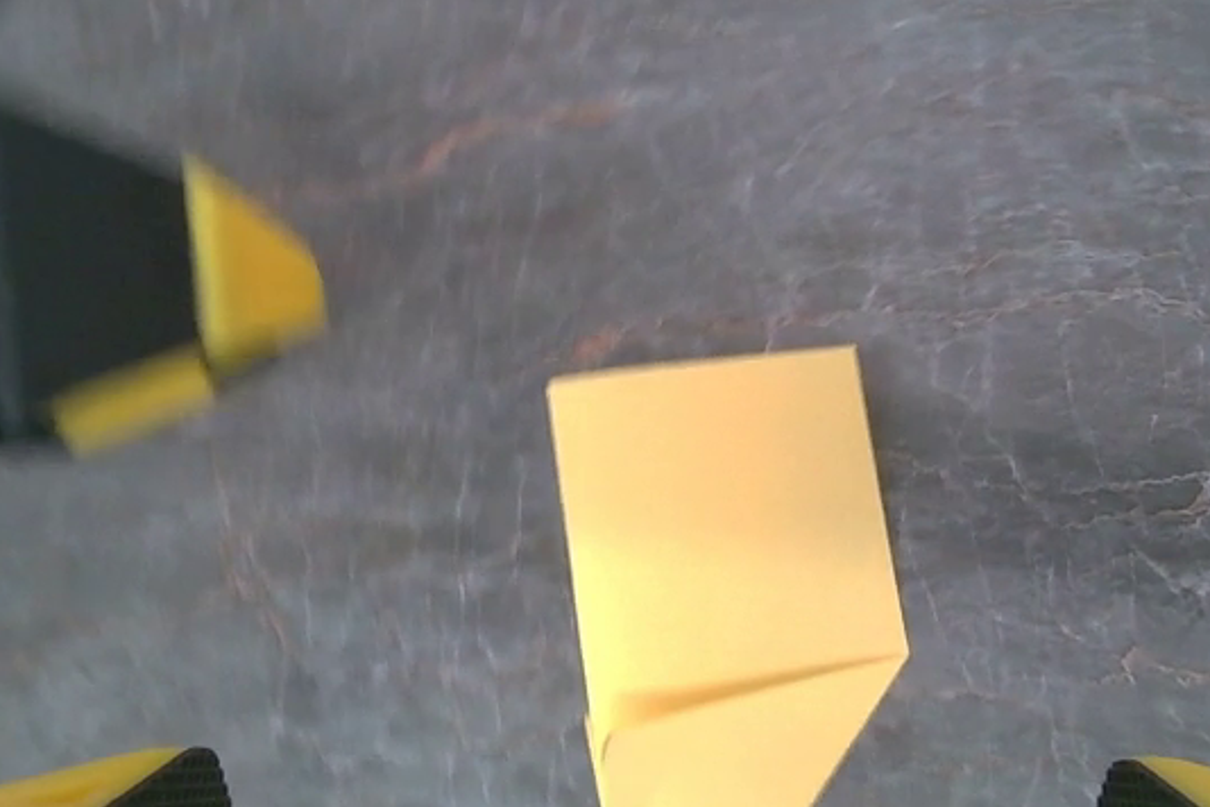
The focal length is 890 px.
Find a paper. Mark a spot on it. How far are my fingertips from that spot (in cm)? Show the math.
Where the fingertips would meet: pixel (662, 792), depth ~ 9.3 cm
Paper: pixel (744, 642), depth ~ 25.9 cm
Forward = object depth - fingertip depth = 25.9 - 9.3 = 16.6 cm
Right of the fingertips ~ 2.4 cm
Down from the fingertips ~ 1.8 cm
Straight-line distance = sqrt(forward**2 + right**2 + down**2) = sqrt(16.6**2 + 2.4**2 + 1.8**2) = 16.9 cm
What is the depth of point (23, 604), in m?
0.33
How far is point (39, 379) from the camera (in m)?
0.15
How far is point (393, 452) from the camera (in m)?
0.32
